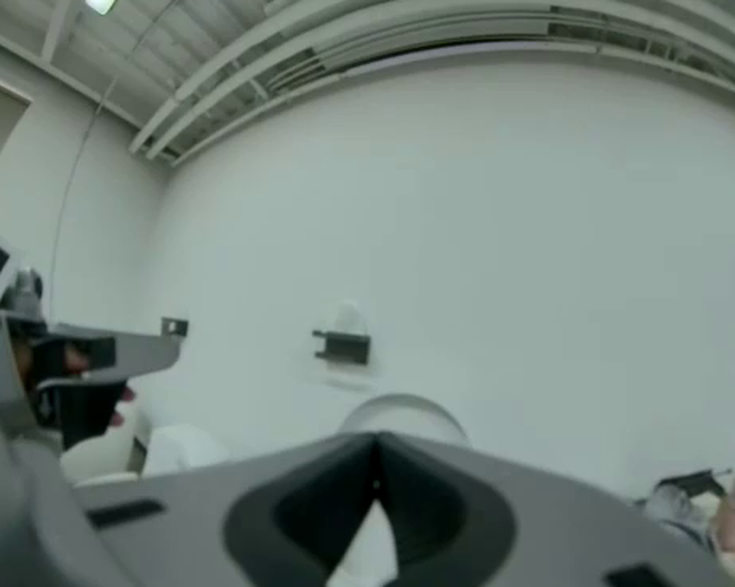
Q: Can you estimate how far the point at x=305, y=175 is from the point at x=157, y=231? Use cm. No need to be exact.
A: That's roughly 171 centimeters.
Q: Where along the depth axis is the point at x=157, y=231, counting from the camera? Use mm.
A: Looks like 1769 millimeters.
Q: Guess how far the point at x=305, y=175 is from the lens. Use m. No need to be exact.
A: The point at x=305, y=175 sits about 1.10 meters away.
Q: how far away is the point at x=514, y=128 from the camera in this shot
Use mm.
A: 758 millimeters or so.
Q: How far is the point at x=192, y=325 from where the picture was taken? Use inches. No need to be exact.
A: About 47 inches.
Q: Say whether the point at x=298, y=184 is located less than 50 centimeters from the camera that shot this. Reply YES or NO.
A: NO
